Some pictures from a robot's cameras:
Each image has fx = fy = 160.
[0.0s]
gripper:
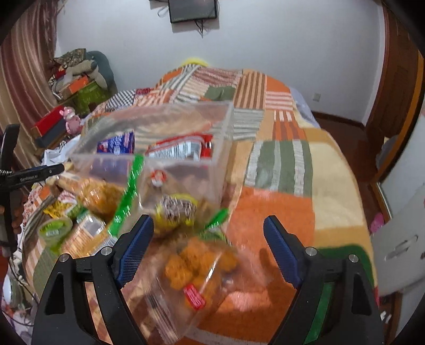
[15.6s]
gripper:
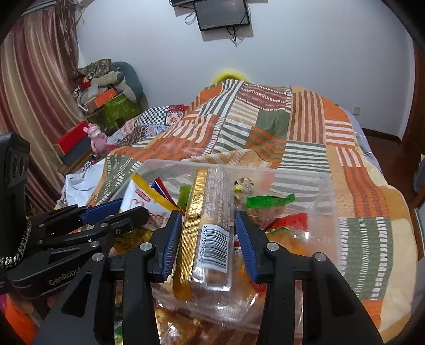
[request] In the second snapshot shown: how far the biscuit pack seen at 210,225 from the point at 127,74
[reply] 1.729 meters
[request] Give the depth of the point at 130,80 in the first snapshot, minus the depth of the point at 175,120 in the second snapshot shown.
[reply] 0.471 meters
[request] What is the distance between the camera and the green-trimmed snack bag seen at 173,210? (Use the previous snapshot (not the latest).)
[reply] 0.128 meters
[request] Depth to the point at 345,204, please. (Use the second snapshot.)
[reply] 0.189 meters
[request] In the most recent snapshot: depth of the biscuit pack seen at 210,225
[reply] 0.110 meters
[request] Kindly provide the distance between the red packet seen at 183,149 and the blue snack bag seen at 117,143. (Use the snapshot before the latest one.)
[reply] 0.120 meters
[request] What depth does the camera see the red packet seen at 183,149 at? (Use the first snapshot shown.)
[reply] 0.227 meters
